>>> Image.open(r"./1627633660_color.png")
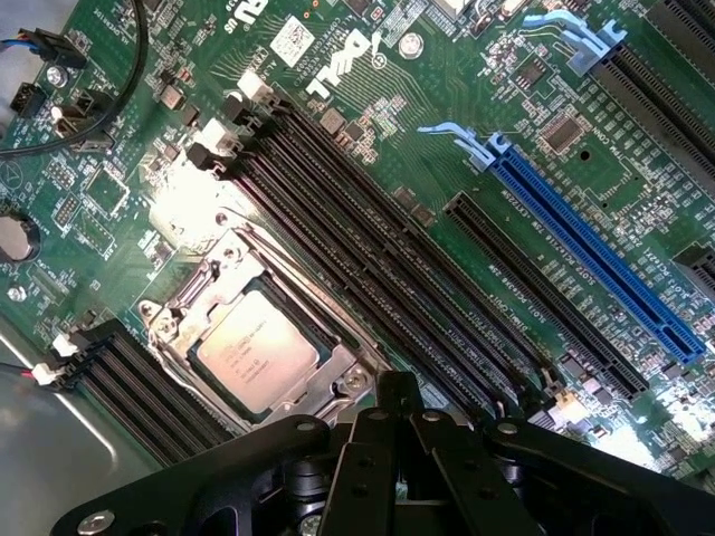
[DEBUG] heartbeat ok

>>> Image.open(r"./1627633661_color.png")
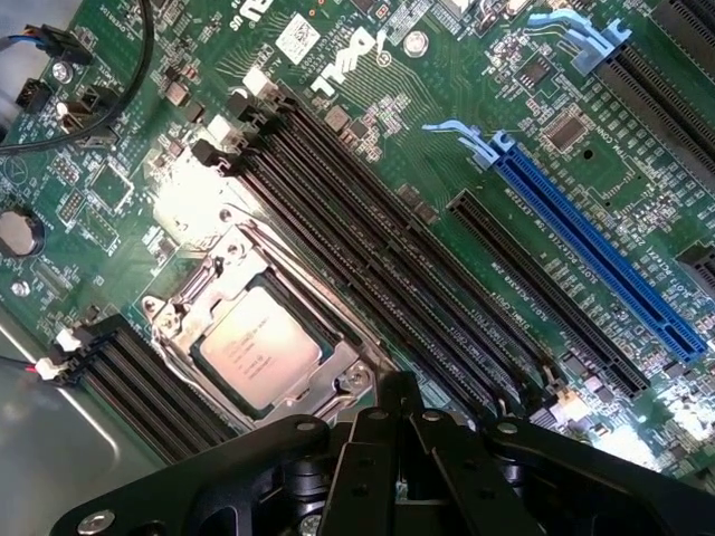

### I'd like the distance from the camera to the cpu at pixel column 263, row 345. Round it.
Approximately 18 cm

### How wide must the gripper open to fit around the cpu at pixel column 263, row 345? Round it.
Approximately 4 cm

